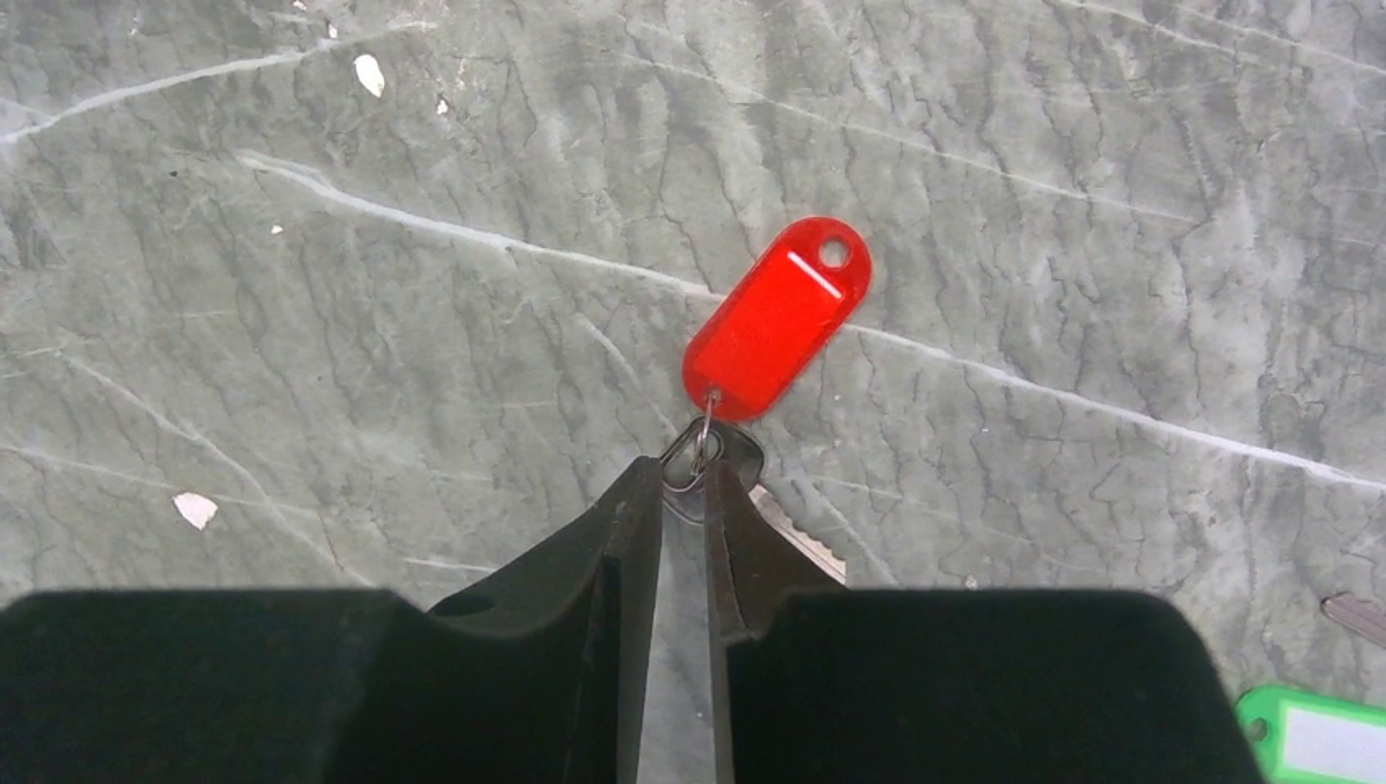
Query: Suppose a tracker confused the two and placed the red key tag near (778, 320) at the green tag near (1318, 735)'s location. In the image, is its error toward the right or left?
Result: right
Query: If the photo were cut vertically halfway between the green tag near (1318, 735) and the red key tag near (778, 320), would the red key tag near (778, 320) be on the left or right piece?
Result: left
